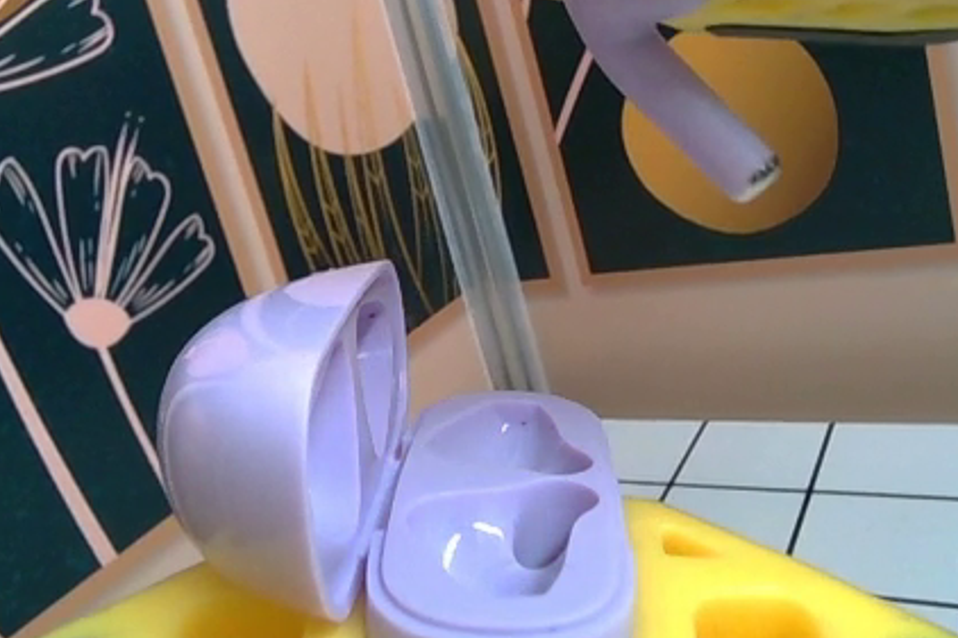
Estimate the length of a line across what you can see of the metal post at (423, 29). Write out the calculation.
Real size: about 5.2 cm
Edges: (395, 38), (449, 22)
Apparent size = sqrt((449 - 395)^2 + (38 - 22)^2) = 56 px
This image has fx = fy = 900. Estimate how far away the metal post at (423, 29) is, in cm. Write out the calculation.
Distance from the camera = focal length * real size / apparent size = 900 * 5.2 / 56 = 83.6 cm
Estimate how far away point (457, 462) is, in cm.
8.4
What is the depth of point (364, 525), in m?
0.07
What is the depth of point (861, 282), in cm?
71.5
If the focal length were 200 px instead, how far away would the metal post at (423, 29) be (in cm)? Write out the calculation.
Distance from the camera = focal length * real size / apparent size = 200 * 5.2 / 56 = 18.6 cm
